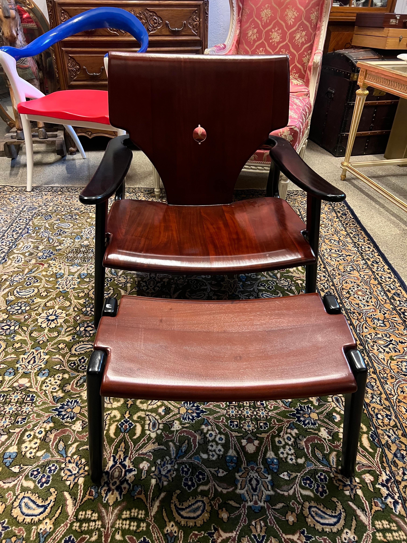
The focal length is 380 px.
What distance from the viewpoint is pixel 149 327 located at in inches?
39.6

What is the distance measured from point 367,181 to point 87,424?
2.35 m

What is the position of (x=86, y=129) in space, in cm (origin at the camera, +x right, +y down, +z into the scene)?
(-95, -115, 306)

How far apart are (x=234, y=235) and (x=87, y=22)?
6.86ft

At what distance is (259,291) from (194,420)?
0.71 meters

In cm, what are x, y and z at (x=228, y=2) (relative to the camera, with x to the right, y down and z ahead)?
(22, -239, 333)

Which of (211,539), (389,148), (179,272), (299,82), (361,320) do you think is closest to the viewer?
(211,539)

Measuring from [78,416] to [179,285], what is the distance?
0.77 m

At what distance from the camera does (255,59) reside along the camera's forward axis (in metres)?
1.39

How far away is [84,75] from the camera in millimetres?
2896

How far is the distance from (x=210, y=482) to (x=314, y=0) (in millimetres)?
2864

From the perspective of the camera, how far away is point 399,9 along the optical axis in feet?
11.2

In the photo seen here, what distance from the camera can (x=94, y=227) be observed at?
2225 mm

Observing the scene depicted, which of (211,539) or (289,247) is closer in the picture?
(211,539)

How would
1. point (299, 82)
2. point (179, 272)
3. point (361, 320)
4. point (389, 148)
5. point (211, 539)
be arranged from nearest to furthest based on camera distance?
point (211, 539)
point (179, 272)
point (361, 320)
point (299, 82)
point (389, 148)

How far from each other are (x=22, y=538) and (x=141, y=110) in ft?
4.49

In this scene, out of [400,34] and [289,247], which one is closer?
[289,247]

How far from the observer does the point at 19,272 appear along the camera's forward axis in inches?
73.3

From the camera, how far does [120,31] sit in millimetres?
2795

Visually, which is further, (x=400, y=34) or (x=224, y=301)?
(x=400, y=34)

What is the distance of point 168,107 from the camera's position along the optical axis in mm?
1426

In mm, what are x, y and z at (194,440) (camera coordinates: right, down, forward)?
(-28, 530, 1183)

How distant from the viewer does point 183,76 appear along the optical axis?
1388 mm
